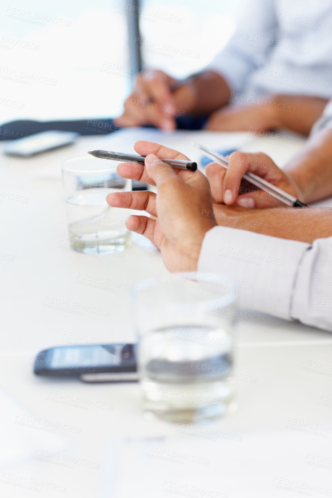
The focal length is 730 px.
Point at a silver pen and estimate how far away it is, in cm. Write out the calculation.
Position in the image: (255, 180)
Opposite edges: (192, 144), (307, 206)
Size in pixels = √((307 − 192)² + (206 − 144)²) = 131 px
Actual size ≈ 13.6 cm
Depth = focal length × actual size / size in pixels = 730 × 13.6 / 131 = 75.8 cm
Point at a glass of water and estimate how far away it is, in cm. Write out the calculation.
Position in the image: (185, 345)
Opposite edges: (183, 273), (188, 419)
Size in pixels = √((188 − 183)² + (419 − 273)²) = 146 px
Actual size ≈ 9.8 cm
Depth = focal length × actual size / size in pixels = 730 × 9.8 / 146 = 49.0 cm
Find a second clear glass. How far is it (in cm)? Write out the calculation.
Position in the image: (94, 206)
Opposite edges: (85, 155), (103, 252)
Size in pixels = √((103 − 85)² + (252 − 155)²) = 99 px
Actual size ≈ 9.5 cm
Depth = focal length × actual size / size in pixels = 730 × 9.5 / 99 = 70.1 cm
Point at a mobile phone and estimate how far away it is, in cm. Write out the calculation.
Position in the image: (89, 362)
Opposite edges: (35, 362), (135, 363)
Size in pixels = √((135 − 35)² + (363 − 362)²) = 100 px
Actual size ≈ 7.2 cm
Depth = focal length × actual size / size in pixels = 730 × 7.2 / 100 = 52.6 cm
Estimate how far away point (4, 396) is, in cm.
50.5
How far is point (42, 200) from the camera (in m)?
0.855
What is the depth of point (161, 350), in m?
0.484
